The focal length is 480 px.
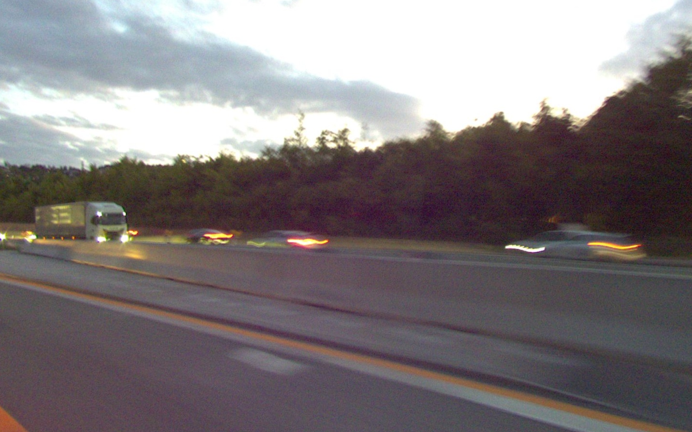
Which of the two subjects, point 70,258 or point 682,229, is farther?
point 682,229

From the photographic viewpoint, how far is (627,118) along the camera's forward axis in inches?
1207

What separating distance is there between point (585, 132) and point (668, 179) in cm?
658

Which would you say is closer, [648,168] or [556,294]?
[556,294]

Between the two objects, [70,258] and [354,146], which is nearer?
[70,258]

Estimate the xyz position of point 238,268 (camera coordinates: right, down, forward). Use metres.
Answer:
(-2.18, 1.04, 9.75)

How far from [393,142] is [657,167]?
108 feet

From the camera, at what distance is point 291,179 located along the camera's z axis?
2189 inches

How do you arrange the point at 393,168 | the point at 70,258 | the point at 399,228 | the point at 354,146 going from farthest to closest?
1. the point at 354,146
2. the point at 393,168
3. the point at 399,228
4. the point at 70,258

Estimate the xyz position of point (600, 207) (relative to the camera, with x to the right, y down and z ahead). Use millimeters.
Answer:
(16708, -515, 32009)

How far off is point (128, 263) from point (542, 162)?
29.1m

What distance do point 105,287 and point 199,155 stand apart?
68.3 meters

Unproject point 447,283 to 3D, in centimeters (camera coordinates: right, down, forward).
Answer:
(132, 86, 633)

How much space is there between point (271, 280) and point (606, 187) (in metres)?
28.5

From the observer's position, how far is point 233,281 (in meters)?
9.72

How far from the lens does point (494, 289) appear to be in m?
5.86

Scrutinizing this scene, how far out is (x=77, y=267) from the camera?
16.3 metres

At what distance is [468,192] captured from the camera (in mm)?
37926

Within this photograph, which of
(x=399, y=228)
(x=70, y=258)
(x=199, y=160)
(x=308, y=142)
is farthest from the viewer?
(x=199, y=160)

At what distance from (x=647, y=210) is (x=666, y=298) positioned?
29.6 meters

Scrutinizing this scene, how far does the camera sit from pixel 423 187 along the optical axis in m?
40.2

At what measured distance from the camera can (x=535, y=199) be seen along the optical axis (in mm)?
35188

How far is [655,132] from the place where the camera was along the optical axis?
29568 mm
